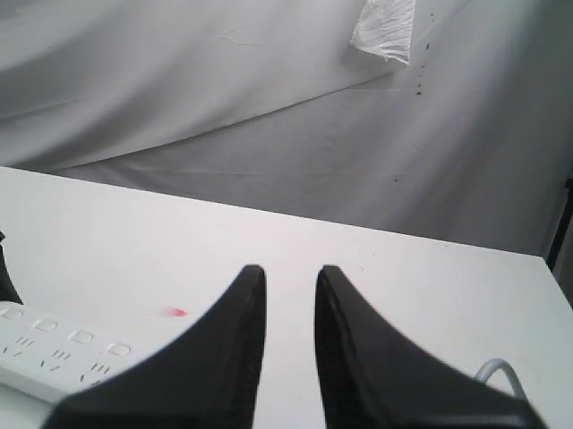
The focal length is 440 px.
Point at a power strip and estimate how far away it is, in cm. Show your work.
Location: (54, 349)
Endpoints: (46, 401), (71, 323)
Size in the image = sqrt((71 - 46)^2 + (401 - 323)^2) = 82 px
Actual size ≈ 7.6 cm
Distance = focal length * actual size / size in the image = 440 * 7.6 / 82 = 40.8 cm
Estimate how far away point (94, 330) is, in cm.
42.8
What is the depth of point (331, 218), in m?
1.35
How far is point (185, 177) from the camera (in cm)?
136.2
